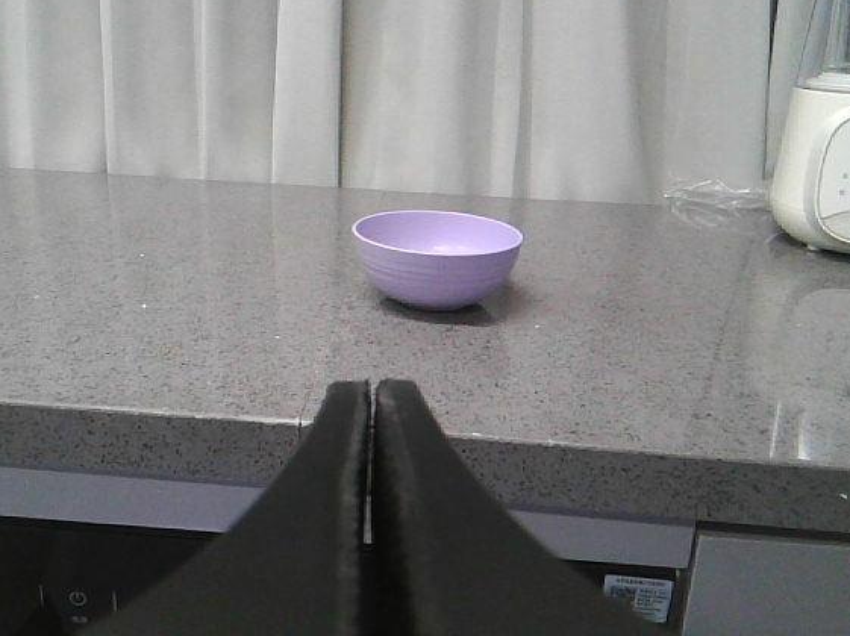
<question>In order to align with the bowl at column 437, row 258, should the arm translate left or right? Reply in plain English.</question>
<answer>The lateral correction needed for the bowl at column 437, row 258 is to the right.</answer>
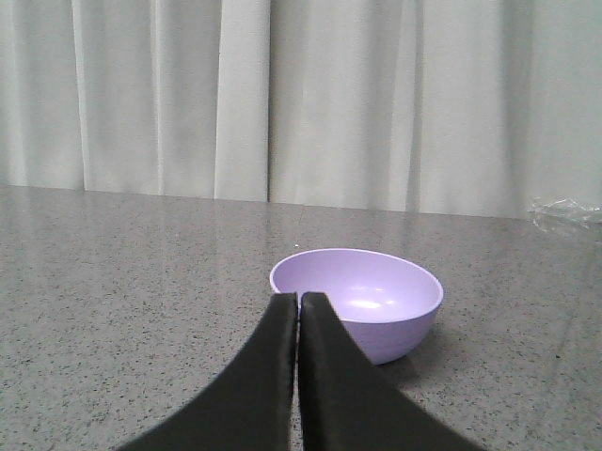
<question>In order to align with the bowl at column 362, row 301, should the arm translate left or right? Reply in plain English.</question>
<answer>The lateral correction needed for the bowl at column 362, row 301 is to the right.</answer>
